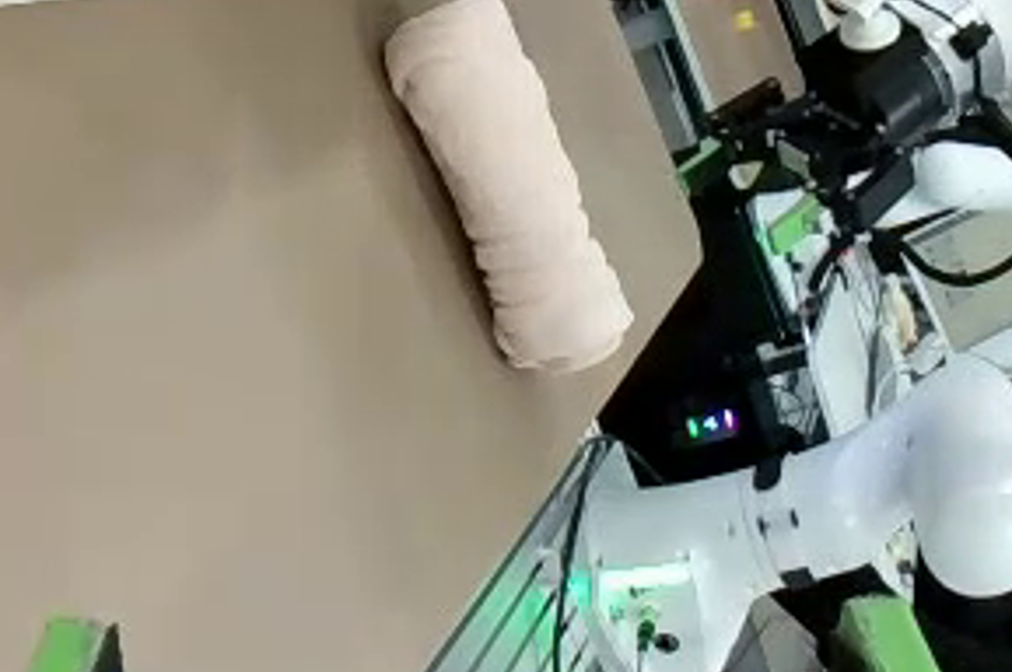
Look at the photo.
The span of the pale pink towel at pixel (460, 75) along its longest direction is 207 millimetres.
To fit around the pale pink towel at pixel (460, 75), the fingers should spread 65 millimetres.
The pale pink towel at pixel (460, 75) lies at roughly 663 millimetres from the camera.
